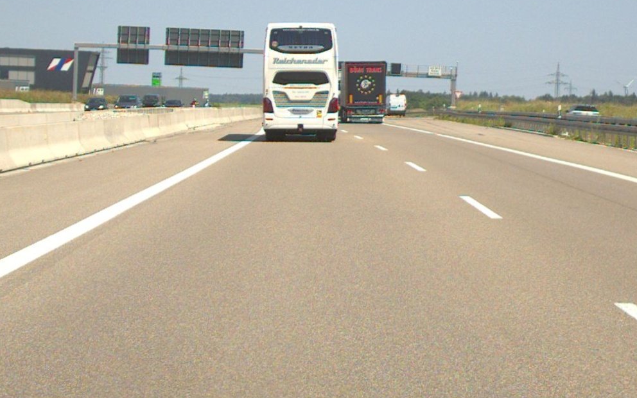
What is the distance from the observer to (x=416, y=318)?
49.0 ft

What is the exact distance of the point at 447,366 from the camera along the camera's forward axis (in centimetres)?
1233

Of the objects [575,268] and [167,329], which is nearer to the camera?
[167,329]

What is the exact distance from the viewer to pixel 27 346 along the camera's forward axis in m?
13.3

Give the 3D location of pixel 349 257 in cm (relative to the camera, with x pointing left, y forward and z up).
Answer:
(-29, 2047, -54)

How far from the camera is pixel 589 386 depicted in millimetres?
11528

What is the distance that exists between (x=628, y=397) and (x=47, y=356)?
3421 mm

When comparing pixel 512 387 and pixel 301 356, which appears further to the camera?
pixel 301 356

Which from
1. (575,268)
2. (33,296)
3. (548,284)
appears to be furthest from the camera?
(575,268)

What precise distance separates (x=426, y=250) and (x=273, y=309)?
6.08m

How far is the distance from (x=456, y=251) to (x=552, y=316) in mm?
5994

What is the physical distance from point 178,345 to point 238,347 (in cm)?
38

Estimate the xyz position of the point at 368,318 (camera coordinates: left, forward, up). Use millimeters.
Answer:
(-343, 14945, -801)

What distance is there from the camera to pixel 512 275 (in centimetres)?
1864

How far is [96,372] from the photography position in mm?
11999

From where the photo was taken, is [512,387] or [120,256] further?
[120,256]

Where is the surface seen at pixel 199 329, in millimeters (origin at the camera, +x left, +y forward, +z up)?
(759, 14046, -825)

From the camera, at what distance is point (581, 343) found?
1355cm

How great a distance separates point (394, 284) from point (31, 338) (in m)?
4.63

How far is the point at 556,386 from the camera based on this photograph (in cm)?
1151

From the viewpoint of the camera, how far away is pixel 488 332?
14.2 metres

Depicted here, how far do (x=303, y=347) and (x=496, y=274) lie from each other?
5.61 m

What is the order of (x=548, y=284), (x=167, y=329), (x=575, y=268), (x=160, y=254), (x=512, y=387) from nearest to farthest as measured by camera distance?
(x=512, y=387)
(x=167, y=329)
(x=548, y=284)
(x=575, y=268)
(x=160, y=254)
